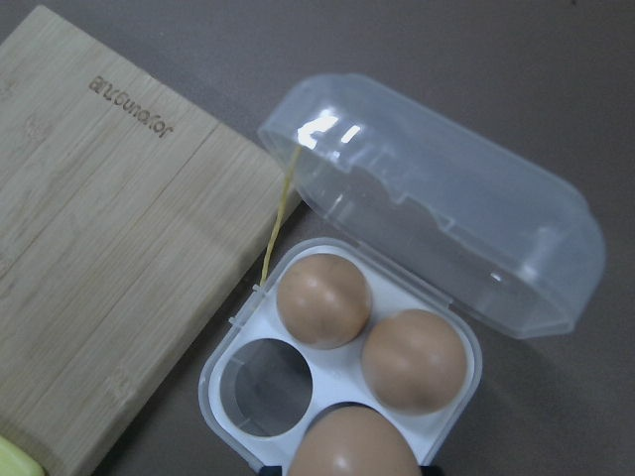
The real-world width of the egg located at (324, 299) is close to 41 mm.
